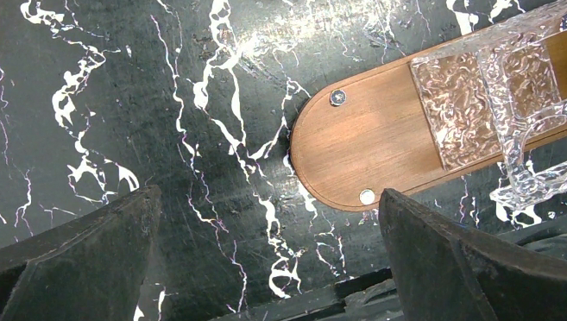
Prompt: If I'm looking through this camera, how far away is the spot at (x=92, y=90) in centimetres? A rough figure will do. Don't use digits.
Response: Twenty-eight centimetres.

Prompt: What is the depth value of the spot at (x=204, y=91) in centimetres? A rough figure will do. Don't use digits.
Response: Twenty-nine centimetres.

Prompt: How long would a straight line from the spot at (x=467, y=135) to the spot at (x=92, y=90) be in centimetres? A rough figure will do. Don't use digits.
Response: Twenty-nine centimetres.

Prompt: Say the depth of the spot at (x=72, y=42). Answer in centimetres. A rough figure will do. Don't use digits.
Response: Twenty-seven centimetres.

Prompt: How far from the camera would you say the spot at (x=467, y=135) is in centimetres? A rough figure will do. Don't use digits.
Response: Twenty-eight centimetres.

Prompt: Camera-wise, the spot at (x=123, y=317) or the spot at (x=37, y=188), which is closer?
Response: The spot at (x=123, y=317).

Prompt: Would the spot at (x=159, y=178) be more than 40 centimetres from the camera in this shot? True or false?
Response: False.

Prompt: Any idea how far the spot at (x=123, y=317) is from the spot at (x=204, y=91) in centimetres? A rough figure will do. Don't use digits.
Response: Twenty centimetres.

